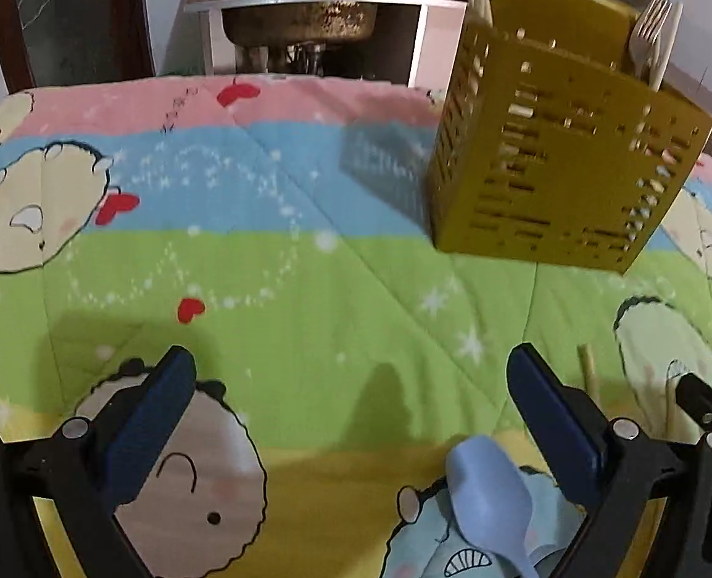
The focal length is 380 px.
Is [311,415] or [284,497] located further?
[311,415]

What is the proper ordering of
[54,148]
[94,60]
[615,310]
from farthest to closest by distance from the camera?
[94,60] → [54,148] → [615,310]

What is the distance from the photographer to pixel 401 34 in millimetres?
924

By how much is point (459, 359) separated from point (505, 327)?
34 millimetres

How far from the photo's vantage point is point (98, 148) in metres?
0.24

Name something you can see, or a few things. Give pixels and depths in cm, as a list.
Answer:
- cartoon-print cloth (256, 251): 20.3 cm
- gold slotted utensil caddy (565, 159): 16.5 cm
- light blue spoon (491, 498): 13.1 cm

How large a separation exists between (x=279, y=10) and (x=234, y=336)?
934mm

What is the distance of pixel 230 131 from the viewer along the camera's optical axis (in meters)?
0.27

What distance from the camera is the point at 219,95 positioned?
0.983 ft

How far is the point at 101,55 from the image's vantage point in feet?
3.27

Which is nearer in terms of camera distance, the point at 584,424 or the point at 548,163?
the point at 584,424

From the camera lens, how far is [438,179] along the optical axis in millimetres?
226

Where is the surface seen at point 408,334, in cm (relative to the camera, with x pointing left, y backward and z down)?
(-2.6, -18.5, 2.2)

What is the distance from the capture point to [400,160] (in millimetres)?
261

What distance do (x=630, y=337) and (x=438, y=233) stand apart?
5.52 inches

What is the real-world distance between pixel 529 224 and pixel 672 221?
0.683 ft

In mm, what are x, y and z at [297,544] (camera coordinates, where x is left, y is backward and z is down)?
(22, -124, 101)

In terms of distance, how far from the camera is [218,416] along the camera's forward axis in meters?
0.15
